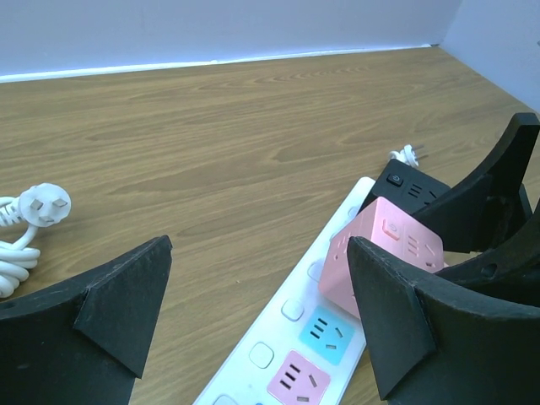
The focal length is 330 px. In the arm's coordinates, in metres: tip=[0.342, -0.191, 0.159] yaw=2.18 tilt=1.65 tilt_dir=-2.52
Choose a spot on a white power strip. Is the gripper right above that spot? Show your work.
White power strip: at (300, 333)
Spot straight below the gripper: (240, 342)
Gap right in the picture ≈ 0.044 m
Gap up in the picture ≈ 0.009 m
Picture right, in the arm's axes = (cos(yaw), sin(yaw)) = (cos(2.18), sin(2.18)) = (-0.572, 0.820)
Picture up, in the arm's axes = (-sin(yaw), cos(yaw)) = (-0.820, -0.572)
Move = gap right × picture right + gap up × picture up = 0.044 × (-0.572, 0.820) + 0.009 × (-0.820, -0.572) = (-0.033, 0.031) m
New position = tip + move = (0.342, -0.191) + (-0.033, 0.031) = (0.309, -0.160) m
Distance to move = √((-0.033)² + 0.031²) = 0.045 m
Lined up (within 0.02 m)? 0.045 ≥ 0.02, so no
